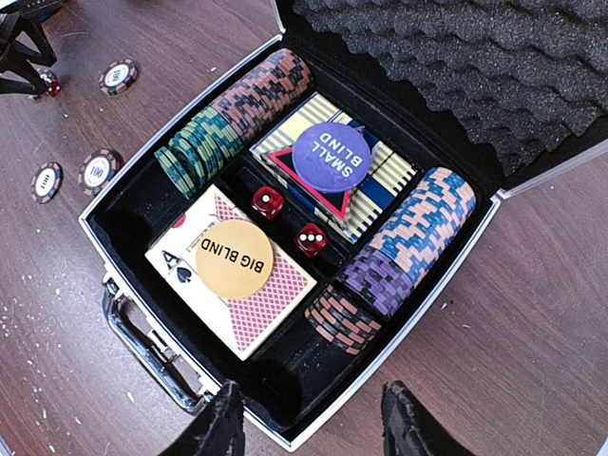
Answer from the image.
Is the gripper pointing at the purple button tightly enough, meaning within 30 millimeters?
No
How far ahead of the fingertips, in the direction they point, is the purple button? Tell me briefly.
Approximately 125 millimeters.
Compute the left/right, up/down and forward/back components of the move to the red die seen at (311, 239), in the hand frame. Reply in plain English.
1 millimeter left, 1 millimeter up and 112 millimeters forward, relative to the hand.
